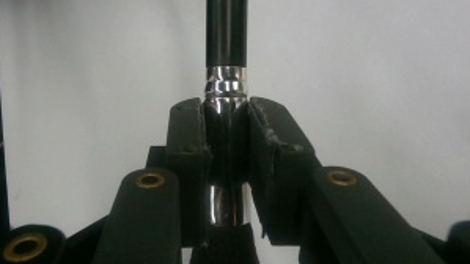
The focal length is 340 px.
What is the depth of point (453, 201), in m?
0.158
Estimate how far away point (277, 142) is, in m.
0.072
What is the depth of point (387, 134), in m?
0.178
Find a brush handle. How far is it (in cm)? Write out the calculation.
Location: (219, 43)
Opposite edges: (208, 8), (245, 9)
Apparent size = sqrt((245 - 208)^2 + (9 - 8)^2) = 37 px
Physical size: about 1.0 cm
Depth = focal length * physical size / apparent size = 340 * 1.0 / 37 = 9.2 cm
